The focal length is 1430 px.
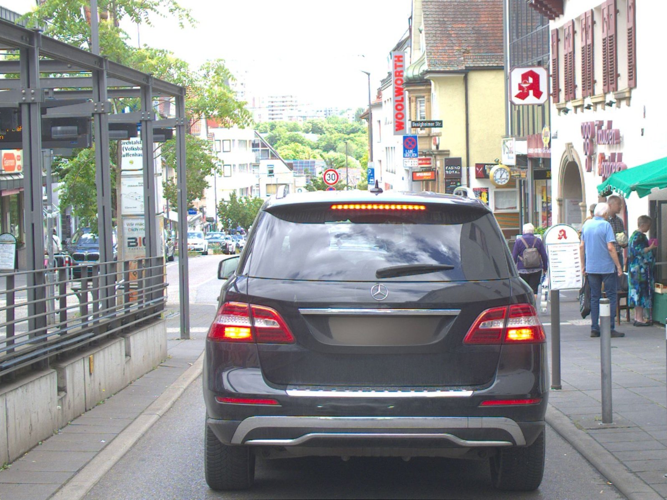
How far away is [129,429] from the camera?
10690 millimetres

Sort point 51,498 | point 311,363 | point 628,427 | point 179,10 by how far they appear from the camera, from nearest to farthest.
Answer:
point 311,363, point 51,498, point 628,427, point 179,10

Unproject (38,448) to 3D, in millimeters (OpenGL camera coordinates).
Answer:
(-1945, -1301, -9441)

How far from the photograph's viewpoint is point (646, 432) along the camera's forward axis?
1050 centimetres

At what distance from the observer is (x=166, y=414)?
1162 cm

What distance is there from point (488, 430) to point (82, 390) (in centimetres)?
451

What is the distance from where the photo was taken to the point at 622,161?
77.1 ft

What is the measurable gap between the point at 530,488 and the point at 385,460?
946 mm

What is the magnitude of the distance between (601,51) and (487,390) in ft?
63.1

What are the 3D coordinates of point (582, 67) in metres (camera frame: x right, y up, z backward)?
(4.85, 3.54, -27.77)

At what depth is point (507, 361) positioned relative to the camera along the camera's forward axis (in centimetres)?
740

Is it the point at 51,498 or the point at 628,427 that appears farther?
the point at 628,427

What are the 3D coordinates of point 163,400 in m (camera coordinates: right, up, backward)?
(-1.50, -1.32, -12.61)

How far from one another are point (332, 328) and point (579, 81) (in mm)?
22198

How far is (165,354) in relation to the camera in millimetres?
15329

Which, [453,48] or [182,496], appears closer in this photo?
[182,496]

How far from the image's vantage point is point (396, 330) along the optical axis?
742 cm

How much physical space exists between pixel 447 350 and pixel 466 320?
19 cm

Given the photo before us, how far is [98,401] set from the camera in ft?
37.8

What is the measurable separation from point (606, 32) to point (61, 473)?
60.0 feet

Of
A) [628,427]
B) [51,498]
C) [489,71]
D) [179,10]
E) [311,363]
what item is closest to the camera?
[311,363]

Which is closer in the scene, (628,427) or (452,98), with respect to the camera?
(628,427)

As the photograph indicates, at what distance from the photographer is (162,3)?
2508 cm
